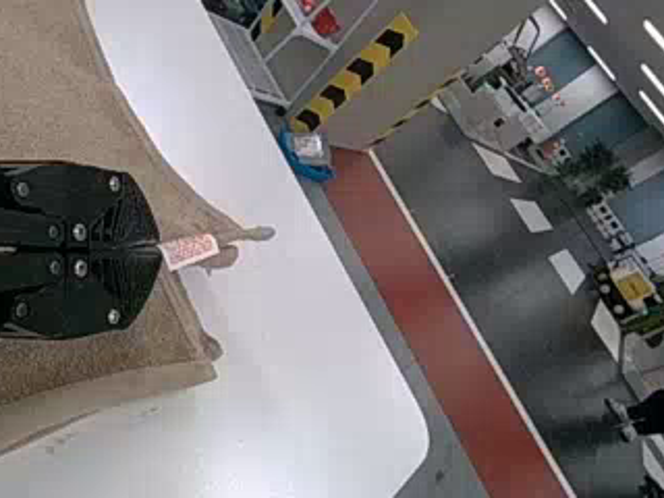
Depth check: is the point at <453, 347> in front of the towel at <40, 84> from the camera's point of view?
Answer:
nope
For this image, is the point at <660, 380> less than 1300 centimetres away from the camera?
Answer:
yep
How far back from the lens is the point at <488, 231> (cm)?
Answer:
449.1 centimetres
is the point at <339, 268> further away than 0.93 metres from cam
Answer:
nope
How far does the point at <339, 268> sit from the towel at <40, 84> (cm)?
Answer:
31.3 centimetres
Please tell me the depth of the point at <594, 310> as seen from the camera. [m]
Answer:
6.574 metres
